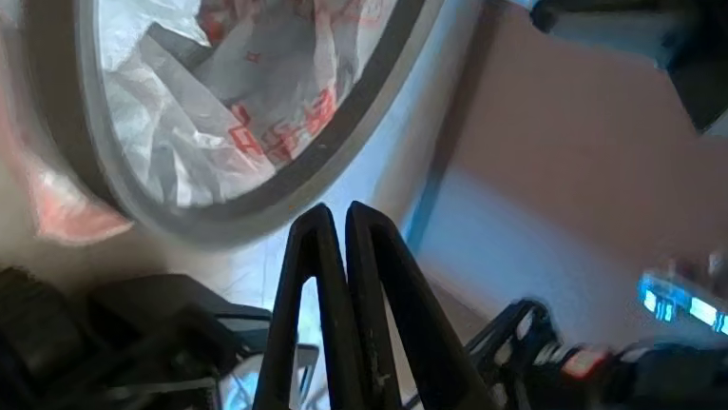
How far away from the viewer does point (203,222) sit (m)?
0.283
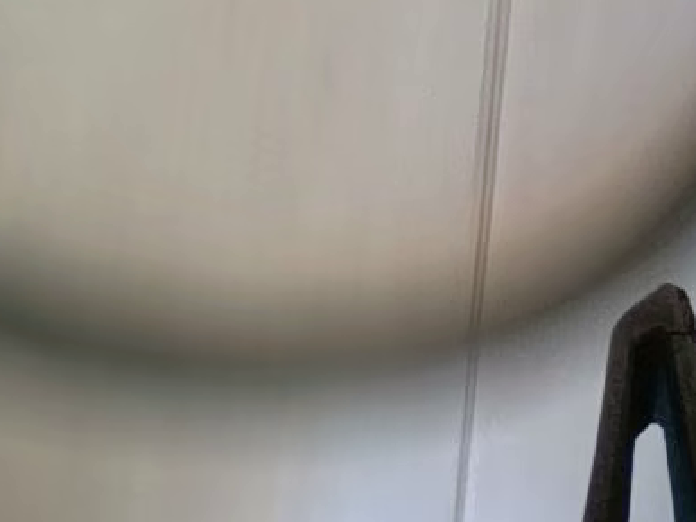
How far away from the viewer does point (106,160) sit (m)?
0.266
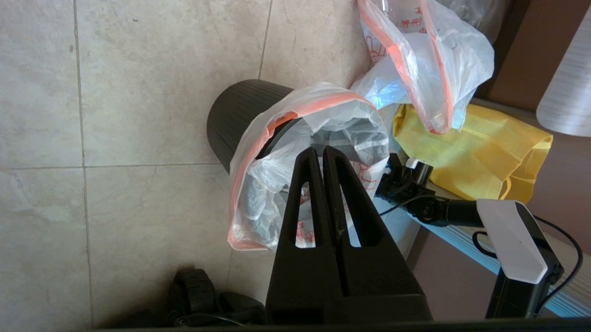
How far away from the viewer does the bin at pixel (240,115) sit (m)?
0.475
